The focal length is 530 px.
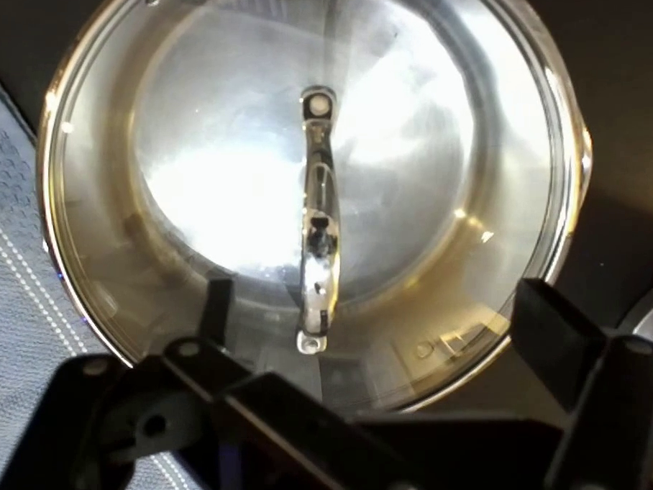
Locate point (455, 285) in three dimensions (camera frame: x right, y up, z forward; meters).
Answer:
(0.080, -0.025, 0.338)

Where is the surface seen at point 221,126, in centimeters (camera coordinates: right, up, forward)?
(-6.7, 7.5, 33.2)

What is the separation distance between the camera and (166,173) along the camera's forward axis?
13.11 inches

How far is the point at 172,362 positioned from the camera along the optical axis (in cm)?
10.9

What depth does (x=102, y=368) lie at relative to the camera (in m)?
0.103

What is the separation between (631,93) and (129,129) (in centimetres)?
31.6

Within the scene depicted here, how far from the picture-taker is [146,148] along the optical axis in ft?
1.051

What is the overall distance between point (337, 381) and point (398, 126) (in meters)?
0.165

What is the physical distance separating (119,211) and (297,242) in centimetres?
12.1

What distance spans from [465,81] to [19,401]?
0.396 meters

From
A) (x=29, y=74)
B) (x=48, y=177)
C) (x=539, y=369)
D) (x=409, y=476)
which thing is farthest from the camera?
(x=29, y=74)

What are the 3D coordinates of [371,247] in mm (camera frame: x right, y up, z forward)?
(31, -2, 371)

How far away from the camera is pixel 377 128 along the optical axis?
34.3cm

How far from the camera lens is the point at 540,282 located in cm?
15.8

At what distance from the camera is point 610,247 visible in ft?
1.305

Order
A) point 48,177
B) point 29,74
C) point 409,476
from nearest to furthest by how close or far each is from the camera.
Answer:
point 409,476
point 48,177
point 29,74

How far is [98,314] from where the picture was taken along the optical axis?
0.789ft

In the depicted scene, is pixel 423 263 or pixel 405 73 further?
pixel 423 263

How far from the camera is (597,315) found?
1.372 feet

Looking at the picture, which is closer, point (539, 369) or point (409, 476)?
point (409, 476)

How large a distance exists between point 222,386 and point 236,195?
0.261 m

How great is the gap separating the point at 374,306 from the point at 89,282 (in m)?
0.195

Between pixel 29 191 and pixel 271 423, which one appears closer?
pixel 271 423
